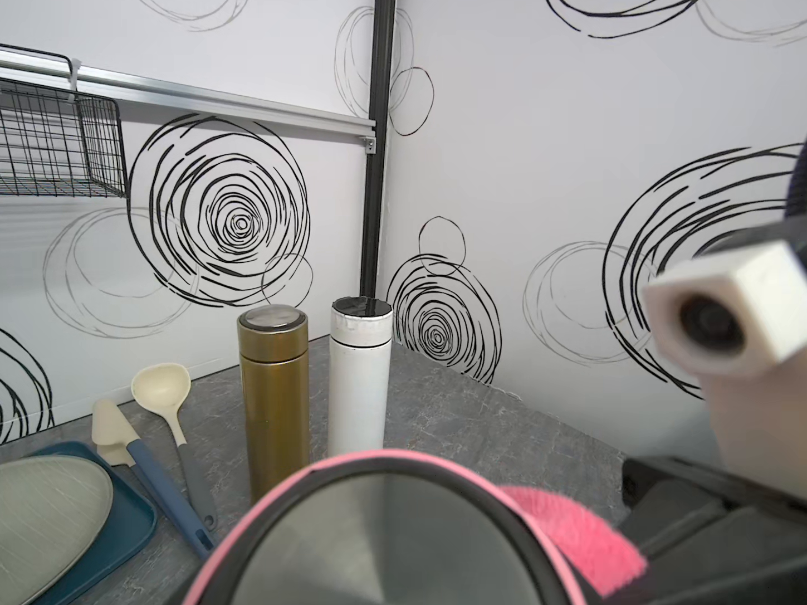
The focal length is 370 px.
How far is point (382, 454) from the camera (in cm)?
8.4
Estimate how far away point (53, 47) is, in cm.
44.5
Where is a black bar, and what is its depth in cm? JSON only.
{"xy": [380, 28], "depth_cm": 74.6}
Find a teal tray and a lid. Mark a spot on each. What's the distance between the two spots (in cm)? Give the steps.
Teal tray: at (127, 532), depth ≈ 38.0 cm
Lid: at (272, 327), depth ≈ 32.6 cm
Difference in the image plane ≈ 25.6 cm
Depth difference = 38.0 − 32.6 = 5.4 cm
Distance = √(difference in the image plane² + depth difference²) = √(25.6² + 5.4²) = 26.2 cm
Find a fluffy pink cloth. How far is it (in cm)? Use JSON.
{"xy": [610, 562], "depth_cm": 10.4}
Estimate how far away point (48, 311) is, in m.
0.518
